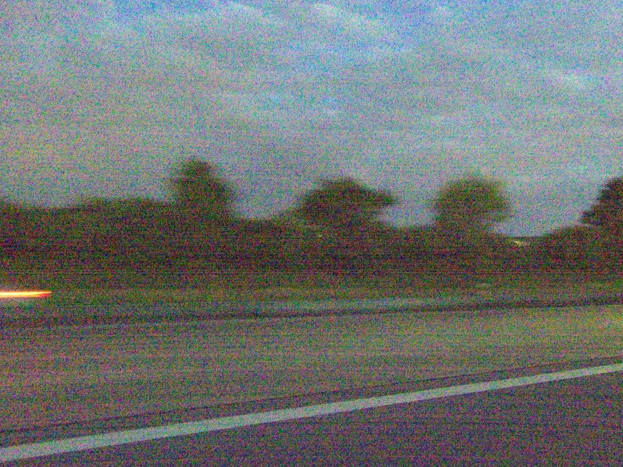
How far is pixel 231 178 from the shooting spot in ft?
99.0

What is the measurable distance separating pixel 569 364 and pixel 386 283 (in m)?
25.2

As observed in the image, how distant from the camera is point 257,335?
545 centimetres

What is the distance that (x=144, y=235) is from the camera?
28.0 metres

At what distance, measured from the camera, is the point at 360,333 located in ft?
19.4

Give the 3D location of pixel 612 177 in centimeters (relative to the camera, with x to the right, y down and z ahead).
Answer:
(2816, -517, 4428)

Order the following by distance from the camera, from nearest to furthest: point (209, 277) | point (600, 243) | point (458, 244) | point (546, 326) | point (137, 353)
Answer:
point (137, 353)
point (546, 326)
point (209, 277)
point (458, 244)
point (600, 243)

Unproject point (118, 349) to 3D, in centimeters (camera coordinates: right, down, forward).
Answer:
(-180, 106, 494)

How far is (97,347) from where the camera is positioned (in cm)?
495

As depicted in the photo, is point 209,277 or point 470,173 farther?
point 470,173

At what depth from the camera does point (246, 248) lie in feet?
101

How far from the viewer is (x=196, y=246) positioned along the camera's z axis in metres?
28.9

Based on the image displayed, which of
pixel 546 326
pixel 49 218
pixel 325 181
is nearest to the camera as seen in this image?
pixel 546 326

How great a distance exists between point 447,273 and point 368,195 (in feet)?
26.8

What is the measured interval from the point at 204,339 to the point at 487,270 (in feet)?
114

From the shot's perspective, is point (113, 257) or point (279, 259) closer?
point (113, 257)

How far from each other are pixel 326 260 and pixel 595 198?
98.4 ft

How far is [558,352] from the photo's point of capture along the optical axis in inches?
278

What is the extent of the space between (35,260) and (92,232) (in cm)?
289

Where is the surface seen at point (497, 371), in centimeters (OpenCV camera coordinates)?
(248, 178, 637)

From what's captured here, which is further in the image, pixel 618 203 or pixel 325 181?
pixel 618 203

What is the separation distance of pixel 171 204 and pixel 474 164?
21260 millimetres

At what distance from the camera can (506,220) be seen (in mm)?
36835
